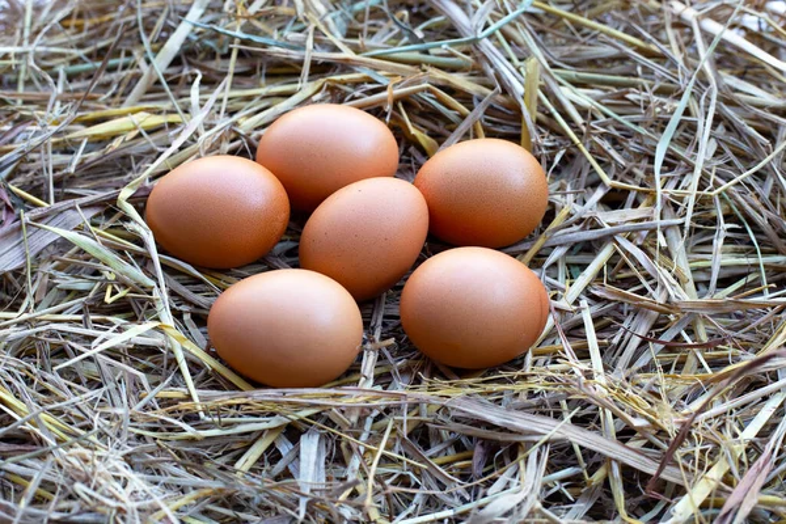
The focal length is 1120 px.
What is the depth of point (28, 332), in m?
0.415
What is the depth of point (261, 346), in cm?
40.1
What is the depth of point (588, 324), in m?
0.433
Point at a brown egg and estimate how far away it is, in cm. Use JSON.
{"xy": [287, 328], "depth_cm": 40.1}
